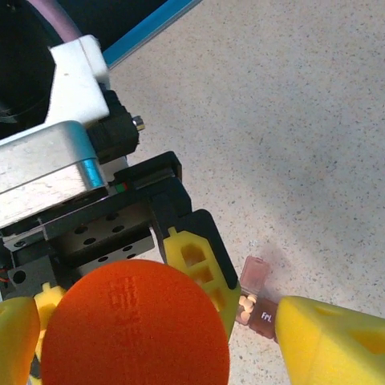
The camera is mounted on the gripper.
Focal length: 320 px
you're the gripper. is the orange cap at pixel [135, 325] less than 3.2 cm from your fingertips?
Yes
